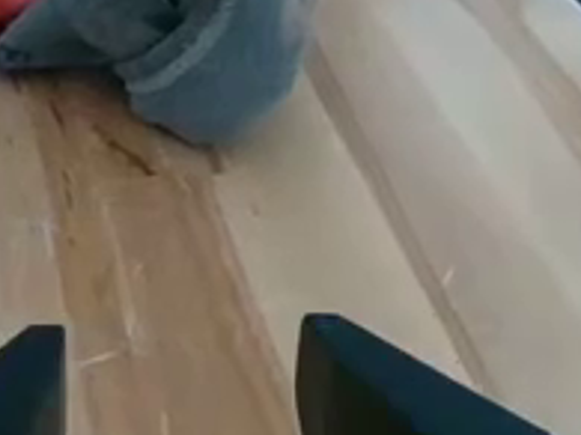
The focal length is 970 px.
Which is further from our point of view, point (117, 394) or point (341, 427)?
point (117, 394)

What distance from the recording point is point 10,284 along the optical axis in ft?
0.841

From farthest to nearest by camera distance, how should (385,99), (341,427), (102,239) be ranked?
(385,99)
(102,239)
(341,427)

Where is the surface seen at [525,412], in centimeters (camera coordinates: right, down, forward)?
(5.9, 5.1, 26.7)

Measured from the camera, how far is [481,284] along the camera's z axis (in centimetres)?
29.9

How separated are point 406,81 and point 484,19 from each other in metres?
0.067

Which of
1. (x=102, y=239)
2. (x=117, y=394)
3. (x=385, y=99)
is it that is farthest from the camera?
(x=385, y=99)

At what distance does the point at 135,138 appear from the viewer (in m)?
0.313

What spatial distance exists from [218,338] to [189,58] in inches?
3.50

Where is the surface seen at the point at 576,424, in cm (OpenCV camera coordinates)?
(7.2, 5.3, 26.9)

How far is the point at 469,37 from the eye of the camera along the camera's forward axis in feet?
1.330

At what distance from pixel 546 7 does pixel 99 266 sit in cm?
25.6

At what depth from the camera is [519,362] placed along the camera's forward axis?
0.919 feet

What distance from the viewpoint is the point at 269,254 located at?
0.946 feet

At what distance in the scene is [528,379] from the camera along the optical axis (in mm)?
276

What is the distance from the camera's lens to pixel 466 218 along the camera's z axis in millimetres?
320

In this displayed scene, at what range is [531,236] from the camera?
0.320 meters

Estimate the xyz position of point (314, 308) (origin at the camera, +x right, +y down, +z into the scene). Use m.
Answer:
(0.005, 0.025, 0.277)

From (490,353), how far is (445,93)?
123 mm

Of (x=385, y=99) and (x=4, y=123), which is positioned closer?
(x=4, y=123)

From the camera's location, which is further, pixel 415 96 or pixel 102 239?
pixel 415 96

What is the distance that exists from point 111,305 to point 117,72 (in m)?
0.088

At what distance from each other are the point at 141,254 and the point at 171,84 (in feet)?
0.191
